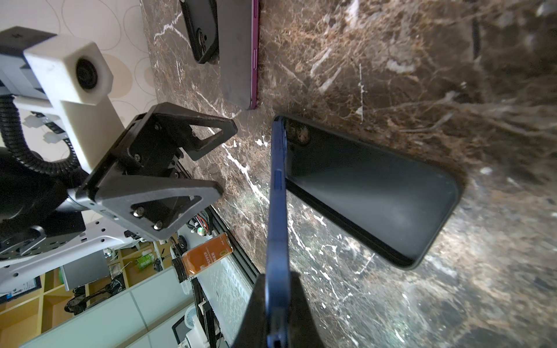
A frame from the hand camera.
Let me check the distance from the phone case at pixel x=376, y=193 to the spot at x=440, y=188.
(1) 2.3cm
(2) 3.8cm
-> (2)
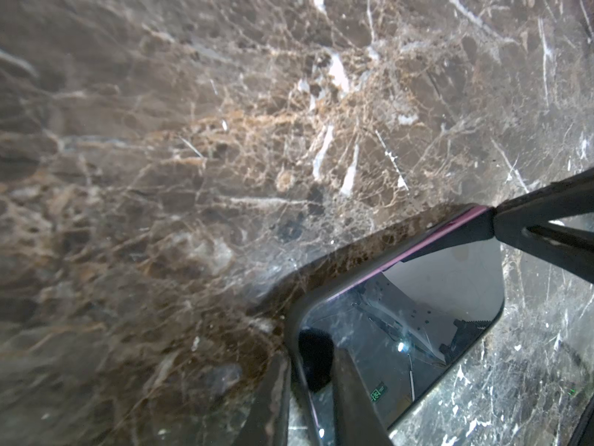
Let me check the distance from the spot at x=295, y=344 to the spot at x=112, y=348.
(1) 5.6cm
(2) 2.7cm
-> (1)
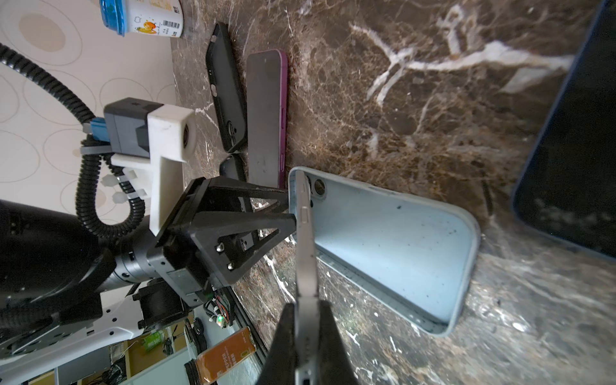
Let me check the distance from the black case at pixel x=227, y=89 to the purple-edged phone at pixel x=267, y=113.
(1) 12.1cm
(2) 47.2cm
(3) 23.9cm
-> (1)
